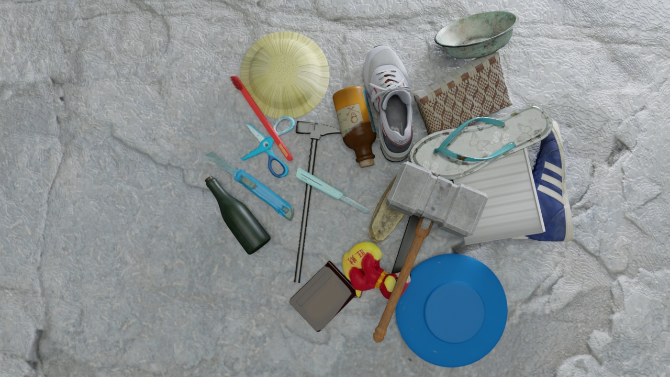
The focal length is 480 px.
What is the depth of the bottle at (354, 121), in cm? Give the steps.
Edge pixels: (347, 87), (366, 166)
Real size across the view ≈ 16.2 cm
Size in the image = √((366 - 347)² + (166 - 87)²) = 81 px
Distance = focal length · real size / size in the image = 480 · 16.2 / 81 = 96.0 cm
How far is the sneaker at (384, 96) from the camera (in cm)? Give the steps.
Edge pixels: (378, 46), (402, 160)
Real size across the view ≈ 22.6 cm
Size in the image = √((402 - 378)² + (160 - 46)²) = 116 px
Distance = focal length · real size / size in the image = 480 · 22.6 / 116 = 93.5 cm
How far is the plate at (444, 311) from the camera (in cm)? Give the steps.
Edge pixels: (451, 254), (451, 367)
Real size across the view ≈ 22.3 cm
Size in the image = 367 - 254 = 113 px
Distance = focal length · real size / size in the image = 480 · 22.3 / 113 = 94.7 cm
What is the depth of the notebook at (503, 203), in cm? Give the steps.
Edge pixels: (503, 157), (519, 237)
Real size across the view ≈ 15.6 cm
Size in the image = √((519 - 503)² + (237 - 157)²) = 82 px
Distance = focal length · real size / size in the image = 480 · 15.6 / 82 = 91.3 cm
